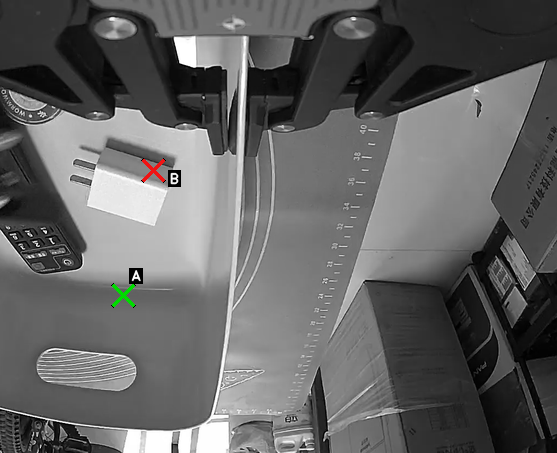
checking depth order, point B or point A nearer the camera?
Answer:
point B
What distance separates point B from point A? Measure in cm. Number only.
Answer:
13.1
